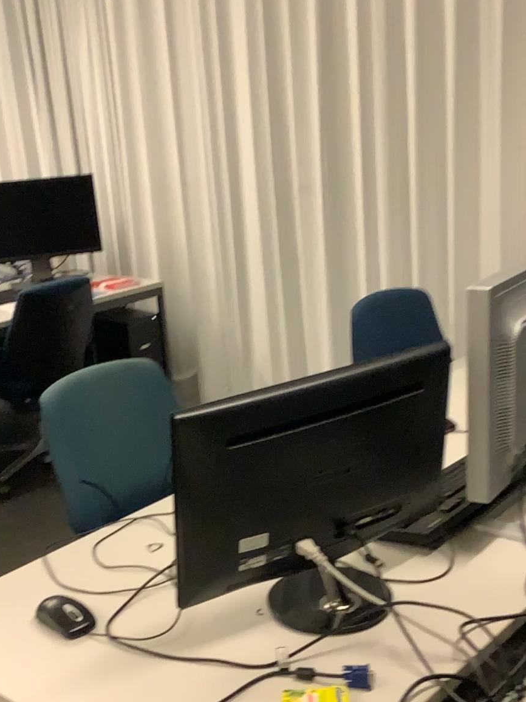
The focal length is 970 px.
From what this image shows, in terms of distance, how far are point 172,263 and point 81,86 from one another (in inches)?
40.3

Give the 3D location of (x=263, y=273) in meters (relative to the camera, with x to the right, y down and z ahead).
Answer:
(0.00, -0.35, 4.37)

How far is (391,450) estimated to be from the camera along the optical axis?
4.92ft

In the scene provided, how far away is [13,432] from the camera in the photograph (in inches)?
173

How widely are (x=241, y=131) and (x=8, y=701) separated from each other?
10.8 ft

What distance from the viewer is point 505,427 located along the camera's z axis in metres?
1.65

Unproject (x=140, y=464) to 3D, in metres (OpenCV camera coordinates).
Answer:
(-0.29, 0.27, 2.27)

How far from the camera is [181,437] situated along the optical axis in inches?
51.0

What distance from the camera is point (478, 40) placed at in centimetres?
343

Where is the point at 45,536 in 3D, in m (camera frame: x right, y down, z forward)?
(-0.79, 0.67, 3.47)

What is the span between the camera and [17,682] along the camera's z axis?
1.34m

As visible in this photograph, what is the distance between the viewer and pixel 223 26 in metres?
4.20

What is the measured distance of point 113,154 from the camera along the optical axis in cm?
482

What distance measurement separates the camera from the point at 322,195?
13.2ft

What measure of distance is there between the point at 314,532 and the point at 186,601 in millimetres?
216

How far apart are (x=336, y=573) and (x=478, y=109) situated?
2.40 m
